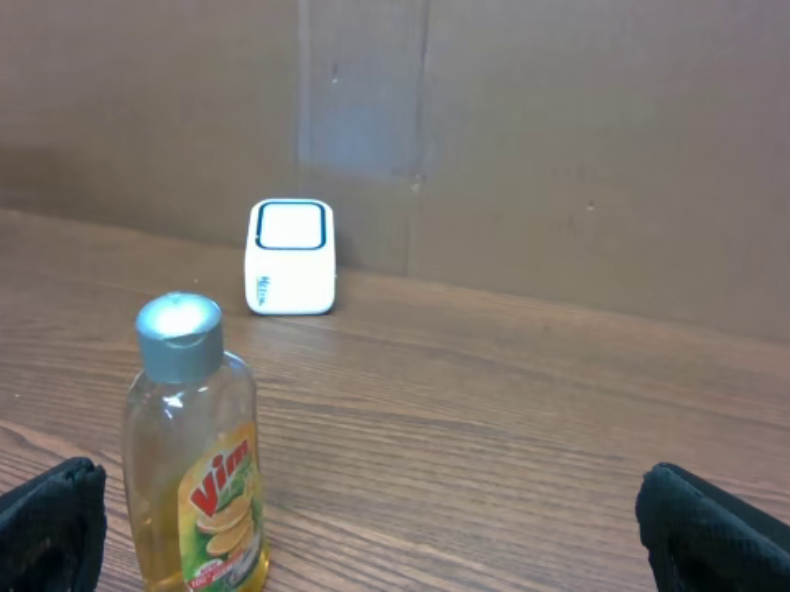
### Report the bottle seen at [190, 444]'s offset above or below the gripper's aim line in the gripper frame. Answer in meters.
0.073 meters down

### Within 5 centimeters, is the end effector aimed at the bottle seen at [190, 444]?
no

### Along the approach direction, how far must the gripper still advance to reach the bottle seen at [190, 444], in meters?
0.097 meters

